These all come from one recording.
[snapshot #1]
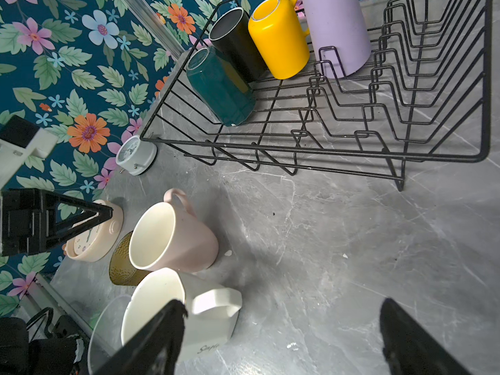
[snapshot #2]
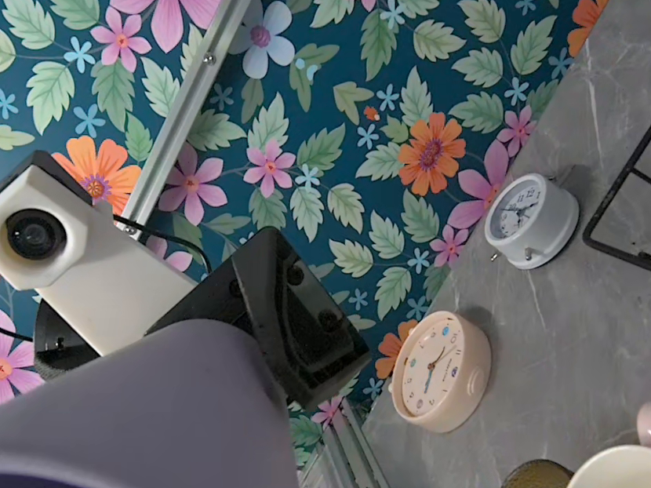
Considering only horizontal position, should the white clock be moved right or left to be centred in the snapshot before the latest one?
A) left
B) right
B) right

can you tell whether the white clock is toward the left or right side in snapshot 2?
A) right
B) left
A) right

